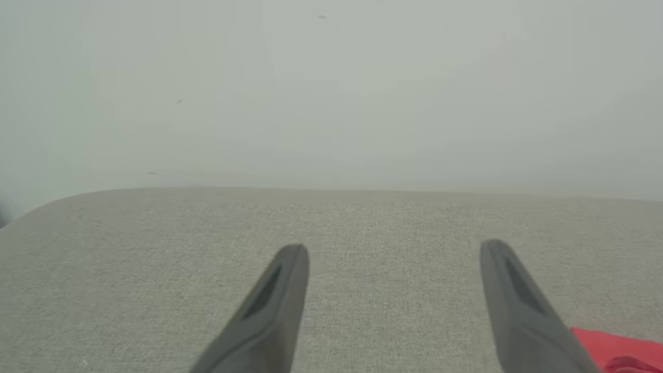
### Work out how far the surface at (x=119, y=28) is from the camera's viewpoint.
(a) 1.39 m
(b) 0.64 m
b

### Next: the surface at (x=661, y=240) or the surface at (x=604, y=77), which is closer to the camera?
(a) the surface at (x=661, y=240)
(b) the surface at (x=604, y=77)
a

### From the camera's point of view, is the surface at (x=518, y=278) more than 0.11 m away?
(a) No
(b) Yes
a

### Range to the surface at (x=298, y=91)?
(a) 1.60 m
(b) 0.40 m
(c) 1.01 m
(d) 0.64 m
d

